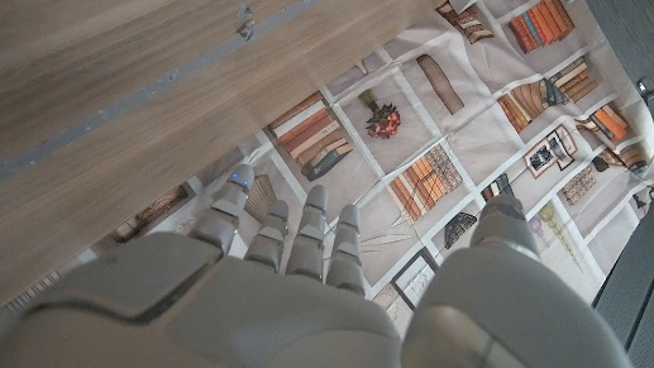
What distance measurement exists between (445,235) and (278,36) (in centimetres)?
52.2

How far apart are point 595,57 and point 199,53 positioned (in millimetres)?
1097

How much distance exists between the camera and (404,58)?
0.704 metres

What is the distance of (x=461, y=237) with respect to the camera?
0.647 m

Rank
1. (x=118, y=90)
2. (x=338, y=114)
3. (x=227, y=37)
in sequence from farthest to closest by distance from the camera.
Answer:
1. (x=338, y=114)
2. (x=227, y=37)
3. (x=118, y=90)

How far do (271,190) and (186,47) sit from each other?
33.0 cm

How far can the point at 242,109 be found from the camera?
0.432 meters

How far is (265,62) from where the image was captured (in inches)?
14.69

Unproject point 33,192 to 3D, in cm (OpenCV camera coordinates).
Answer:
(-26.2, 0.9, 26.8)

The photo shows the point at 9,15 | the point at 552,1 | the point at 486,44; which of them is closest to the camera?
the point at 9,15

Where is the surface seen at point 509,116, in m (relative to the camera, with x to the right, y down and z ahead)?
(0.494, -0.165, 0.750)

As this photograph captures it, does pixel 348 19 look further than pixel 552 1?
No

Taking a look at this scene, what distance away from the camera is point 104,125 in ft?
0.865

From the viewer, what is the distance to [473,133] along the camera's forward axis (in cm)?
71.2

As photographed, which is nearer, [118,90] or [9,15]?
[9,15]

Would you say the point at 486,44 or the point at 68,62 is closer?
the point at 68,62

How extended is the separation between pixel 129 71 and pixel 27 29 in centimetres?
6.9

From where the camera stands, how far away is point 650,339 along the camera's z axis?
103.4 cm

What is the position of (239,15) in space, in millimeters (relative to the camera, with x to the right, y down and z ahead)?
(-78, -139, 274)

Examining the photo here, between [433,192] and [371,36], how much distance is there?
0.339m

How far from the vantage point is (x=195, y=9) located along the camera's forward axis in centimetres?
23.4

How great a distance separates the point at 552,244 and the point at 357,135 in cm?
58.9

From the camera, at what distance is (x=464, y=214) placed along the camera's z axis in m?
0.661
